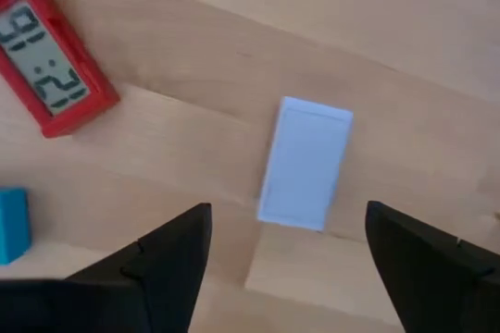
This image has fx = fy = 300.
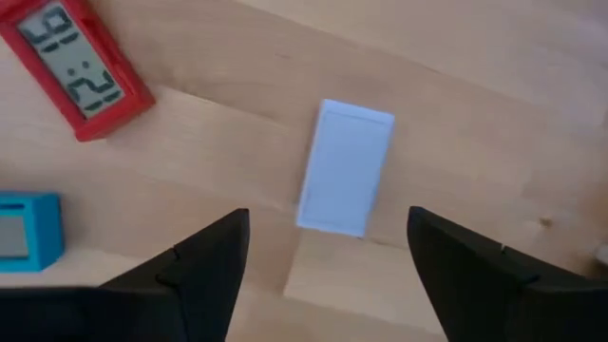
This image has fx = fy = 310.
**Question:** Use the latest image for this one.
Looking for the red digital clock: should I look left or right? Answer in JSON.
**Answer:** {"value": "left"}

